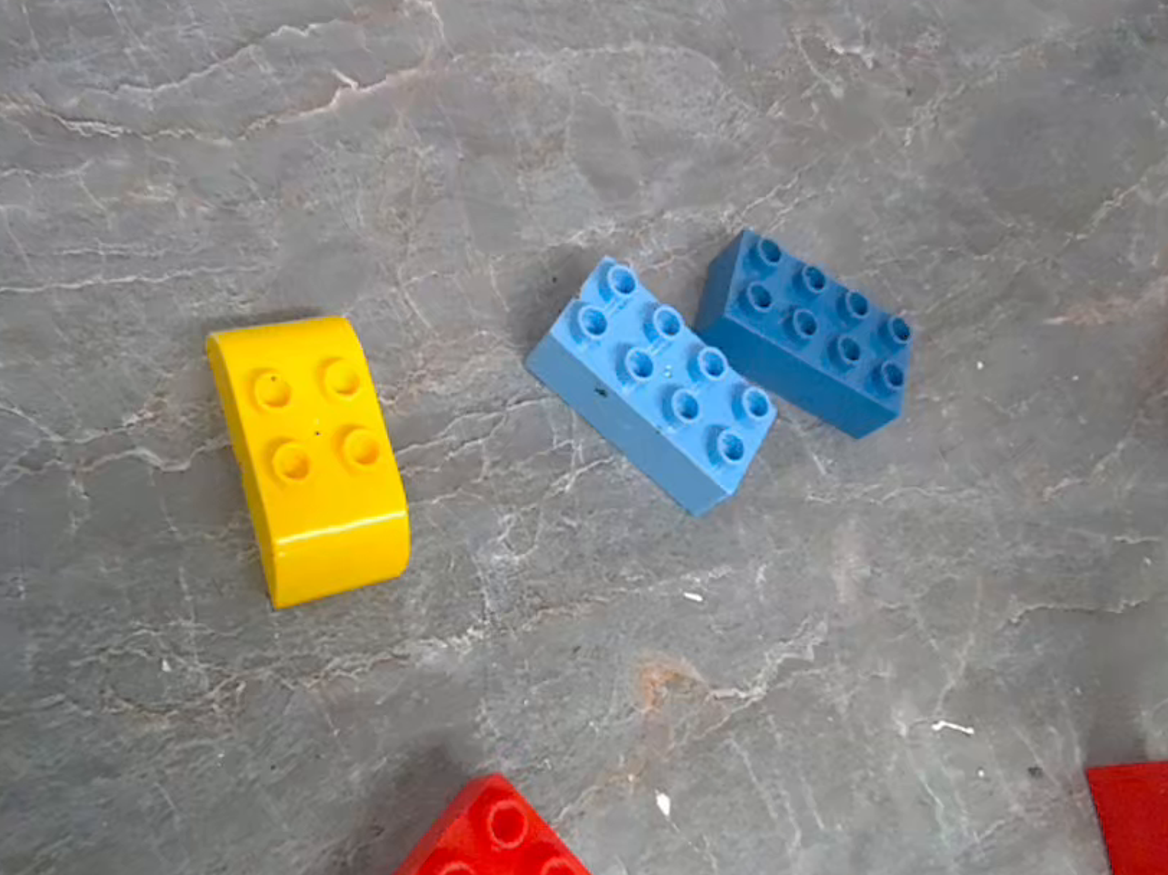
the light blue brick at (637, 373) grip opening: 3.6 cm
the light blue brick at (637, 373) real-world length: 6.3 cm
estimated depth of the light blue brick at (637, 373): 25.7 cm
